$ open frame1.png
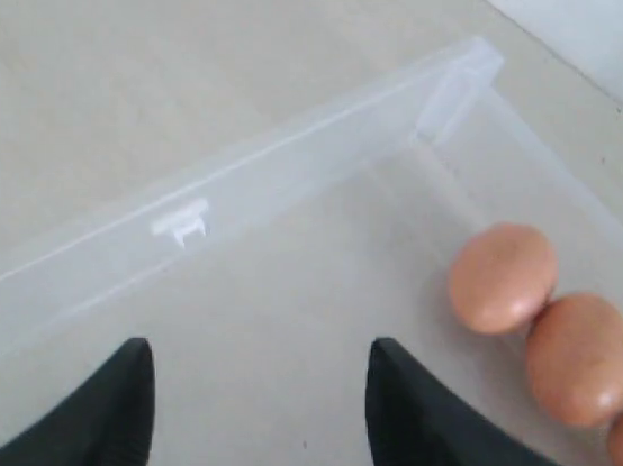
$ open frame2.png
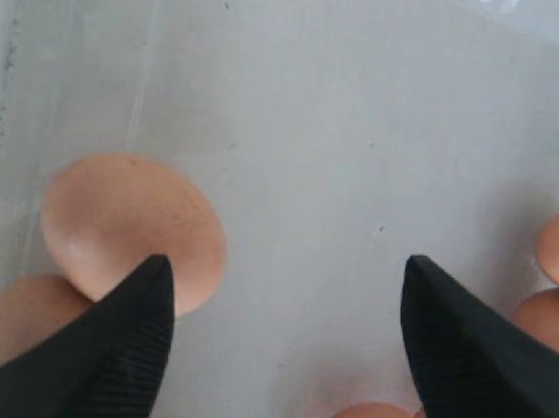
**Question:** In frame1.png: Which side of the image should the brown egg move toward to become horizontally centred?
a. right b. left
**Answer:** b

